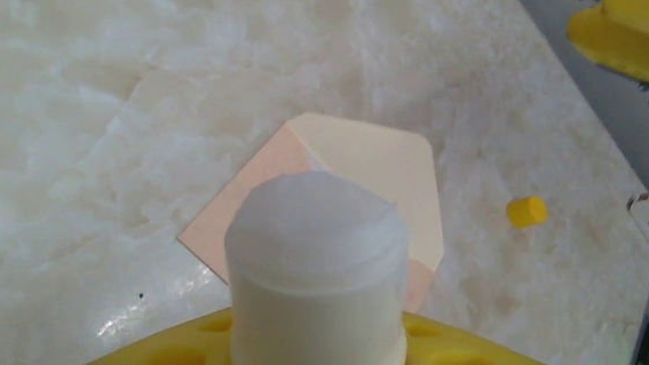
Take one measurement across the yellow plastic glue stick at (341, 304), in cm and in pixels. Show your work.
Real span ≈ 2.2 cm
Endpoints: (232, 304), (403, 304)
Span in pixels = 403 - 232 = 171 px
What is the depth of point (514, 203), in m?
0.414
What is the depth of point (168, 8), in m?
0.302
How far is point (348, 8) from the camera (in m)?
0.395
